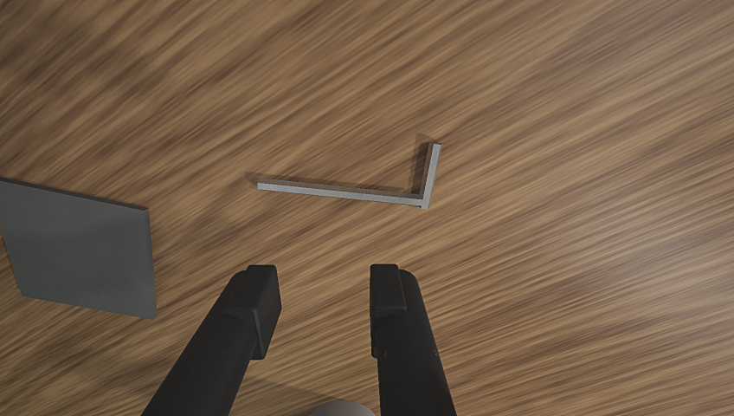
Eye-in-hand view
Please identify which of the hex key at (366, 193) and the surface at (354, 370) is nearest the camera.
hex key at (366, 193)
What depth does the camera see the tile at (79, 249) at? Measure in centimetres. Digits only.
16.3
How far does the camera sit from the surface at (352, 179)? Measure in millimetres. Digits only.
148
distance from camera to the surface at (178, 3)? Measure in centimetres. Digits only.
11.8
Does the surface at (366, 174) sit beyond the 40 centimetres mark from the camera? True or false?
False.
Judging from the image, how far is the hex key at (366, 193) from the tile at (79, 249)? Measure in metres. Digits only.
0.166
